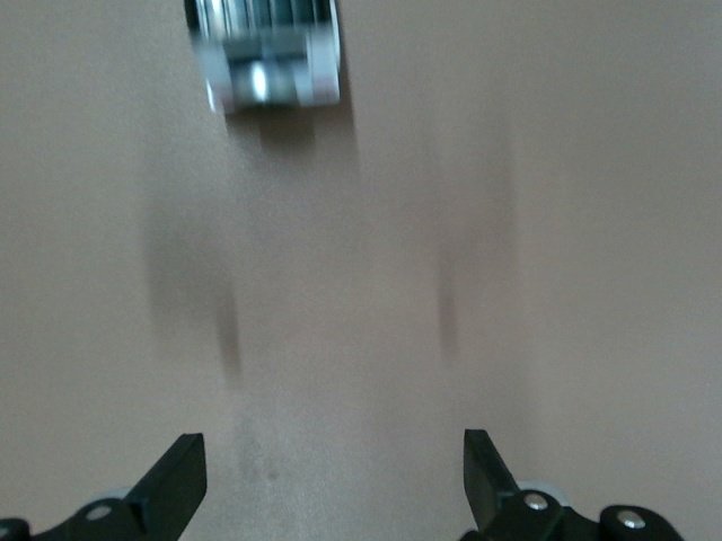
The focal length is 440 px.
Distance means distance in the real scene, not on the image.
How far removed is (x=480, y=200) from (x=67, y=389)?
0.623ft

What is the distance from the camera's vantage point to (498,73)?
0.622ft

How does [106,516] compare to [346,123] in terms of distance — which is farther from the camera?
[346,123]

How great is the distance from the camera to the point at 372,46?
0.598ft

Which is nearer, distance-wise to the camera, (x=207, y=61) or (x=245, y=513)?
(x=207, y=61)

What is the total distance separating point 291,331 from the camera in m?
0.186

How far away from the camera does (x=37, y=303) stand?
0.566 ft

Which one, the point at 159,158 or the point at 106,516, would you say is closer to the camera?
the point at 106,516

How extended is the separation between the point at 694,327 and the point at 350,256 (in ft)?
0.555

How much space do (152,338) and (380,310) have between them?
9.5 cm

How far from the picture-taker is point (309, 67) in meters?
0.153

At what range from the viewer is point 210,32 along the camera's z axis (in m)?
0.139

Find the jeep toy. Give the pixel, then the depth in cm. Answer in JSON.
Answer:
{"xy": [271, 56], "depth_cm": 14.7}

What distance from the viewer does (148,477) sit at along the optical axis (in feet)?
0.395

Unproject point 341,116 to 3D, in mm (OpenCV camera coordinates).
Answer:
(-10, -67, 183)

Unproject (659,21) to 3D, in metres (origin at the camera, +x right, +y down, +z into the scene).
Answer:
(0.133, -0.115, 0.196)

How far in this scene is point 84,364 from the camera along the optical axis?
176 millimetres
